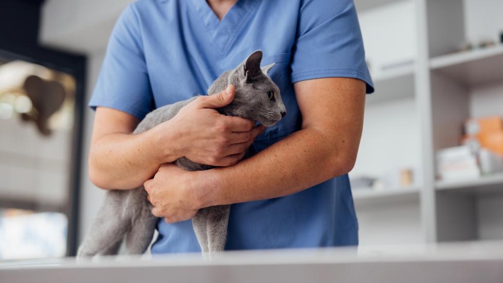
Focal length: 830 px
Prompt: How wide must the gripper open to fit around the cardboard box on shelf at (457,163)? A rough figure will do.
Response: 6 in

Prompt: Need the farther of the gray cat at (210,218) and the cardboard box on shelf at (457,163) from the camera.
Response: The cardboard box on shelf

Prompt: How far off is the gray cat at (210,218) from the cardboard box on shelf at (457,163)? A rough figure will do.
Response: 62 in

